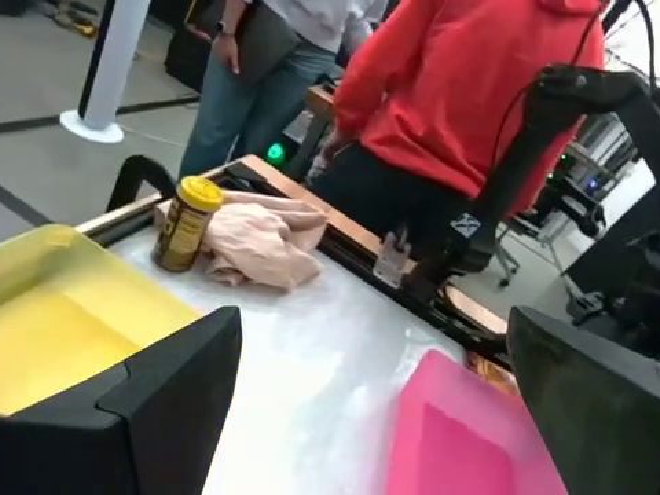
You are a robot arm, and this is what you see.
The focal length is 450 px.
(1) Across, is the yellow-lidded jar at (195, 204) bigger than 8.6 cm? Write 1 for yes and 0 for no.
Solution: 0
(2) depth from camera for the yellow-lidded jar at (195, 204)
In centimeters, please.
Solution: 47 cm or so.
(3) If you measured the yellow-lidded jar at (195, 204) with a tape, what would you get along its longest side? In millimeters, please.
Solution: About 113 mm, I think.
